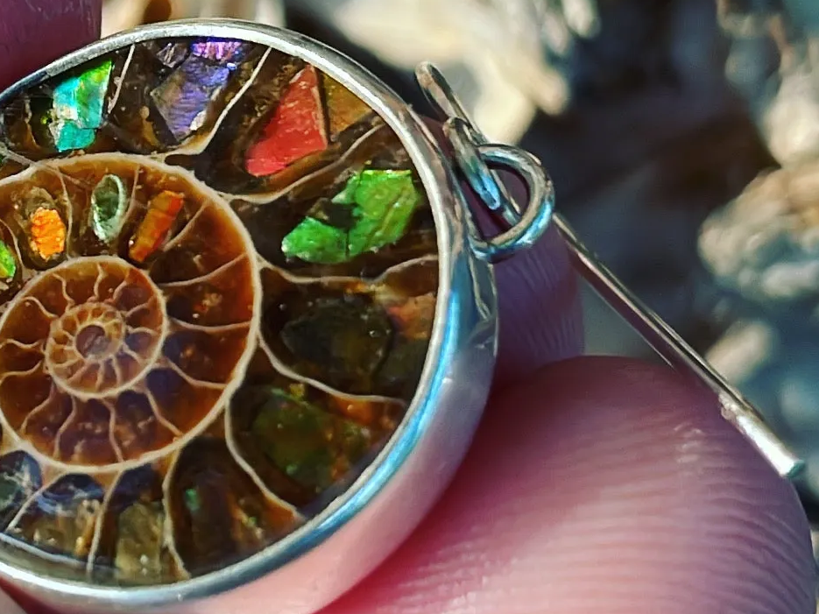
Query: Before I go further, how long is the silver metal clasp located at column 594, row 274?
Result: 0.016 m
